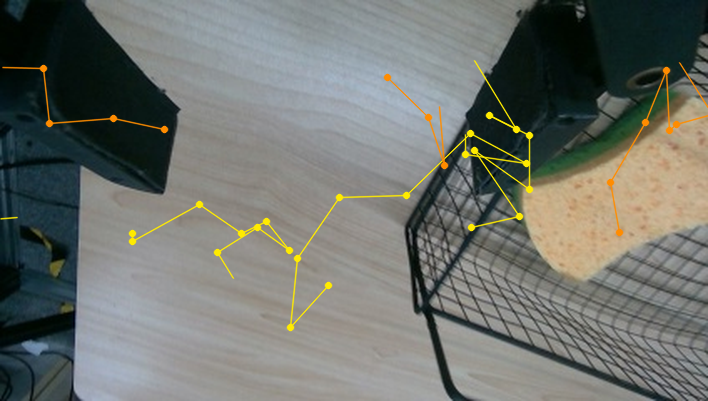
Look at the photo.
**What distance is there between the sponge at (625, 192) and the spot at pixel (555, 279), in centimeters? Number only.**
8.5

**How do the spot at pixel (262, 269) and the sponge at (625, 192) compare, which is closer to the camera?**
sponge at (625, 192)

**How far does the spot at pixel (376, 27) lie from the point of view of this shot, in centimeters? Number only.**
18.0

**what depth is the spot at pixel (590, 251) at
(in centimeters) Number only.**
20.2

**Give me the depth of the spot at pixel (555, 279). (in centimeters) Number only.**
24.6

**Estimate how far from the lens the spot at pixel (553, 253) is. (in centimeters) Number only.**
20.4

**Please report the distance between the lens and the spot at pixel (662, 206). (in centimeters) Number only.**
18.7

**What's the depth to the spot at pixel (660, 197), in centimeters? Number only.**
18.4

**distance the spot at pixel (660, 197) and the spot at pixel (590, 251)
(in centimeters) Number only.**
4.2

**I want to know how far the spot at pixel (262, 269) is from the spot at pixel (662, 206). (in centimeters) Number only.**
23.8

